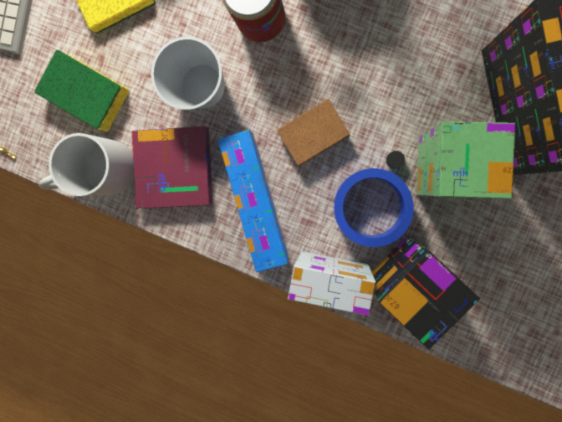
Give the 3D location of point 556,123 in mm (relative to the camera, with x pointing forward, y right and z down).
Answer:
(589, 264, -84)

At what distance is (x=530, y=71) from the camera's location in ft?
2.06

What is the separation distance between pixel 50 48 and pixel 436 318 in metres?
0.63

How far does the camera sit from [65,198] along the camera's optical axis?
65.77 inches

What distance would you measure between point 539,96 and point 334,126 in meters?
0.25

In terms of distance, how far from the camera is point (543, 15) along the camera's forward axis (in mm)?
574

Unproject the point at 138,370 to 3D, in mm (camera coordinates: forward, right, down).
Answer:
(1669, -394, 441)

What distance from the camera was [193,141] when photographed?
804 millimetres

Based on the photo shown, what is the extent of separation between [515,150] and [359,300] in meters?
0.27

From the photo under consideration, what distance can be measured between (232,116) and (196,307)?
3.040 ft

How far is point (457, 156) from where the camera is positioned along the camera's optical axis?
24.38 inches

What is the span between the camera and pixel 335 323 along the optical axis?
63.60 inches

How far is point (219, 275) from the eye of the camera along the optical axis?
1.64 metres

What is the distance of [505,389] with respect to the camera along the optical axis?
1.58m

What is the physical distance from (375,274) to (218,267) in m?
0.92

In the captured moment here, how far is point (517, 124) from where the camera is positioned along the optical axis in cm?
70.7

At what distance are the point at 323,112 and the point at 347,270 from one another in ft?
0.69

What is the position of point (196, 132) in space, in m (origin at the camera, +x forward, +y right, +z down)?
(0.803, -0.113, -0.104)
